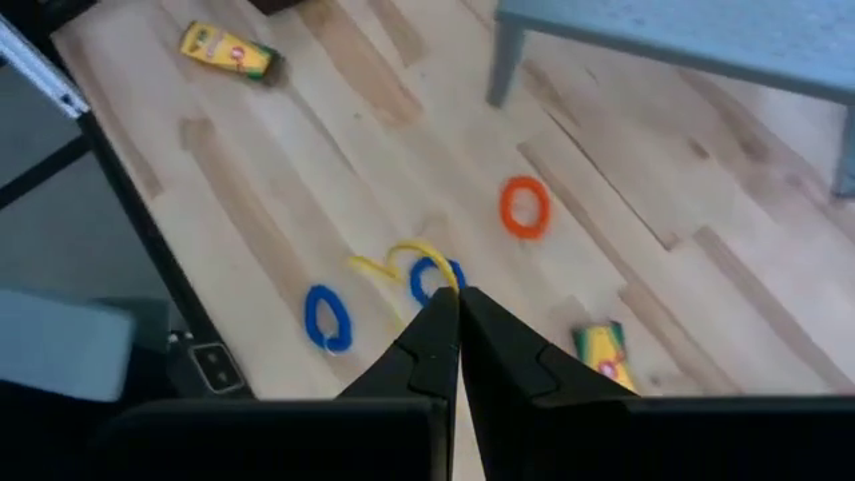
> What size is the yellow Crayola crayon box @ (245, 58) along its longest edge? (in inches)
4.0
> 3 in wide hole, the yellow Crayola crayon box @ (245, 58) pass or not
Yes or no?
Yes
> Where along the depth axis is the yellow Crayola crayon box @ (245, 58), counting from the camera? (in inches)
16.8
